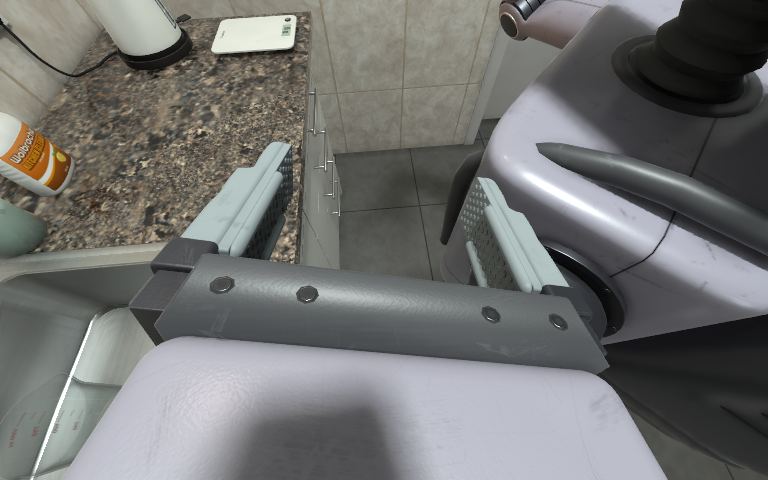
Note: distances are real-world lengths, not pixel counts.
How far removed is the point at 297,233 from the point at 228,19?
2.495 feet

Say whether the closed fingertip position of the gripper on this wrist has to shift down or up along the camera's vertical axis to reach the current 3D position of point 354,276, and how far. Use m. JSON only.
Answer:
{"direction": "down", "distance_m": 0.039}

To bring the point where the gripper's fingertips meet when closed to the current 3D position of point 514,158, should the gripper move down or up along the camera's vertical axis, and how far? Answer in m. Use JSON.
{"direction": "up", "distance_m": 0.022}

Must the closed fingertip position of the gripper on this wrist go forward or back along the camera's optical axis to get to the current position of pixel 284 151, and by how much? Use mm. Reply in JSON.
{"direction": "back", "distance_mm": 22}

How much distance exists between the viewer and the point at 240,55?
75.8cm

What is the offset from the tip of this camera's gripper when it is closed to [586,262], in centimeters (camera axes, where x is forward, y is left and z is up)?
(2.4, -12.7, -4.4)

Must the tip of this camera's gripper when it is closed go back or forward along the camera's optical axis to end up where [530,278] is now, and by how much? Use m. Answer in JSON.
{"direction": "back", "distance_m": 0.056}

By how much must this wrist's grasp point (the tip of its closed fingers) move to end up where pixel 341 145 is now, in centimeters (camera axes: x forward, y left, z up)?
(160.1, 26.7, 56.3)

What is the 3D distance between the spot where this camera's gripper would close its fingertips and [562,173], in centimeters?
11.1

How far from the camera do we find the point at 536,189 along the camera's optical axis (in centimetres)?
16.9

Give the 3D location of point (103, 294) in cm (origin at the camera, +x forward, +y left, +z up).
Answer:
(56.6, 56.9, -11.0)

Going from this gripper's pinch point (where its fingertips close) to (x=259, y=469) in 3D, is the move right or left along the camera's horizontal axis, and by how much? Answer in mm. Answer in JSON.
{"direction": "left", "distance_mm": 17}

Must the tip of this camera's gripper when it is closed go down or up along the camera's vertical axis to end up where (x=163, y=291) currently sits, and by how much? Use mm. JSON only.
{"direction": "down", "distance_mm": 42}

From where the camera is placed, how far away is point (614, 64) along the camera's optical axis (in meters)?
0.217

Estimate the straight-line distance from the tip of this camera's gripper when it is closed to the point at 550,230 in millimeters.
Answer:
114

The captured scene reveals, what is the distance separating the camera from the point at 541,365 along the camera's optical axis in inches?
2.42

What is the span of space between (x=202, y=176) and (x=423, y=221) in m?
1.161

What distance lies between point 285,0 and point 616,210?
1.399 meters

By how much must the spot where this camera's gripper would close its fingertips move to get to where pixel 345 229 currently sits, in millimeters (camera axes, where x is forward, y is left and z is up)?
(1399, 214, 28)

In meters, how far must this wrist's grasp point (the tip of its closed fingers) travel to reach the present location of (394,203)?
1.486
